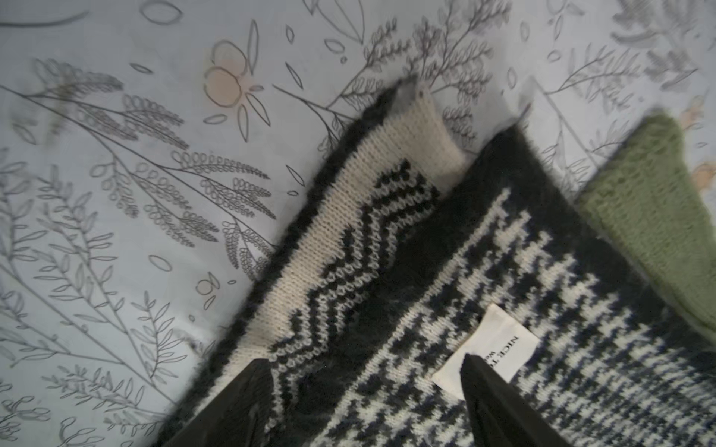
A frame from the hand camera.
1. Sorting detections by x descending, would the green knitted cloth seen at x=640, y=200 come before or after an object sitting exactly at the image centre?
before
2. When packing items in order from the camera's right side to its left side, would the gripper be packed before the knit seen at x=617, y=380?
no
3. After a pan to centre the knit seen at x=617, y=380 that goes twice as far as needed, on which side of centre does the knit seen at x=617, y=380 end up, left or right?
left
